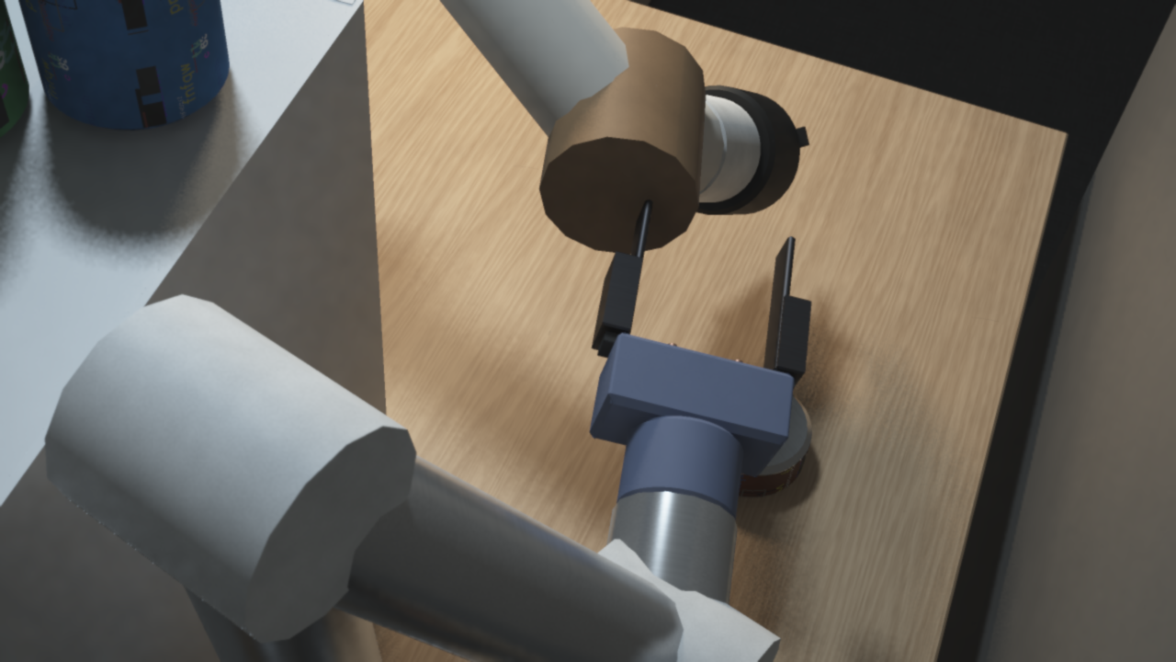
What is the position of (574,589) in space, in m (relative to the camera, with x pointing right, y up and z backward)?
(-0.005, -0.099, -0.532)

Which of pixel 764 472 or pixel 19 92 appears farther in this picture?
pixel 764 472

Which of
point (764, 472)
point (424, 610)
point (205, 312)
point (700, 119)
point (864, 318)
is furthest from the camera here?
point (864, 318)

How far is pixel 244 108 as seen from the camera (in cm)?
60.9

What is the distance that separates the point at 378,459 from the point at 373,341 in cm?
41.9

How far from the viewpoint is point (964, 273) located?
1106 millimetres

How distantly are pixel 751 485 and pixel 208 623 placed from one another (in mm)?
509

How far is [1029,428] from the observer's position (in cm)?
110.4

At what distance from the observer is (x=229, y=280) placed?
603 mm

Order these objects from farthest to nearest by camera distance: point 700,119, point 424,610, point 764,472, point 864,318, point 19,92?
point 864,318 > point 764,472 > point 700,119 > point 19,92 > point 424,610

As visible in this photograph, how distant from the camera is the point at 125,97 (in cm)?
57.3

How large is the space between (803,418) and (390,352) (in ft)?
0.987

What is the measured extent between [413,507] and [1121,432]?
0.451 m

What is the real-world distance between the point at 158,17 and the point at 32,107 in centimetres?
8.8

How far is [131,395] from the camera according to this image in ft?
1.354

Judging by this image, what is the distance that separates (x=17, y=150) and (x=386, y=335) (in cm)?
45.4

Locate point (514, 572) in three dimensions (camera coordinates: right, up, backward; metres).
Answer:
(-0.027, -0.088, -0.503)

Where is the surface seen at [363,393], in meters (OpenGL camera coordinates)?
(-0.138, -0.039, -0.850)

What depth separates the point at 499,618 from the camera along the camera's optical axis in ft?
1.648

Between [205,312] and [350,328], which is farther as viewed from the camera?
[350,328]

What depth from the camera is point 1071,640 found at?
2.282 feet

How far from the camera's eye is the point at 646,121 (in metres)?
0.725

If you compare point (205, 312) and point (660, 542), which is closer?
point (205, 312)
